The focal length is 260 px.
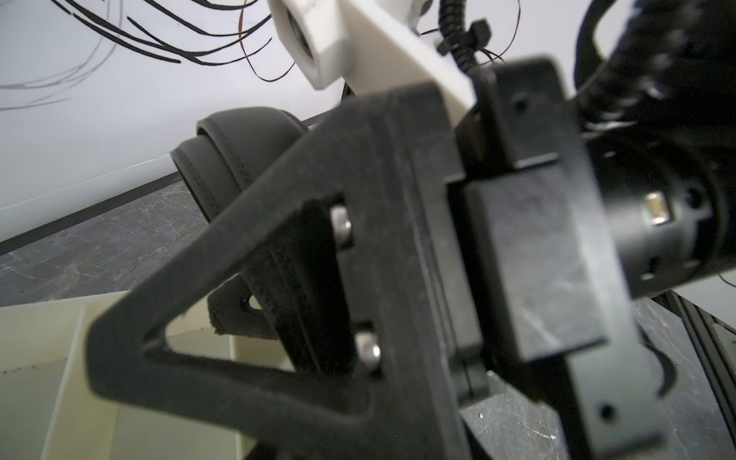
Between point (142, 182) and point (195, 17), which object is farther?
point (142, 182)

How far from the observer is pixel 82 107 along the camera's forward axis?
0.779ft

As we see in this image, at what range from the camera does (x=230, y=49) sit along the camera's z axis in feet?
1.05

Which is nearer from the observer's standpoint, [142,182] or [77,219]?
[77,219]

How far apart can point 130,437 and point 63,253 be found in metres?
0.16

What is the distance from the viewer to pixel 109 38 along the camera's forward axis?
0.23 meters

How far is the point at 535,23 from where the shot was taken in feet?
1.27

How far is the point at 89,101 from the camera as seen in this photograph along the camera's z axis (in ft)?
0.78

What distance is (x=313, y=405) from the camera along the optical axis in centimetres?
5.3

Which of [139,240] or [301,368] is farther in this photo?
[139,240]

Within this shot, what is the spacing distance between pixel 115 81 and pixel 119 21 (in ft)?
0.16

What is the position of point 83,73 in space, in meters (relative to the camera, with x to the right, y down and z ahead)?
(-0.250, -0.132, 0.227)

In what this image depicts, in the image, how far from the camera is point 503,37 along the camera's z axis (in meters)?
0.41

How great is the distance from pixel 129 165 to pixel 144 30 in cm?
13.1

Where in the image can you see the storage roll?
[249, 146]

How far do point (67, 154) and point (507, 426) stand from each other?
1.578 ft

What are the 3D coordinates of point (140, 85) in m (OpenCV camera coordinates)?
(-0.232, -0.142, 0.264)

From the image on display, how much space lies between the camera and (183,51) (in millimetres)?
280
